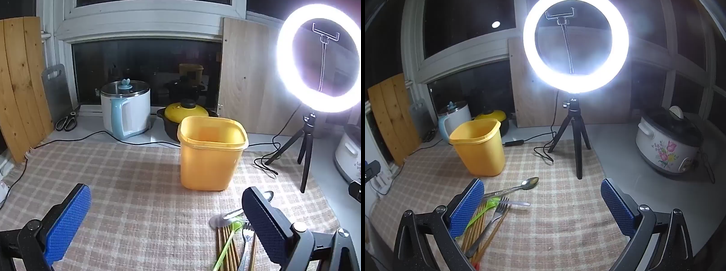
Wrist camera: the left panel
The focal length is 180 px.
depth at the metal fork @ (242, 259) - 10 inches.
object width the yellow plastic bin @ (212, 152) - 5 inches.
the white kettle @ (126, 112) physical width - 6 inches.
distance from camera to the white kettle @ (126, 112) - 21 inches.
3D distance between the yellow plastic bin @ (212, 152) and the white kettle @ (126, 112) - 12 inches.
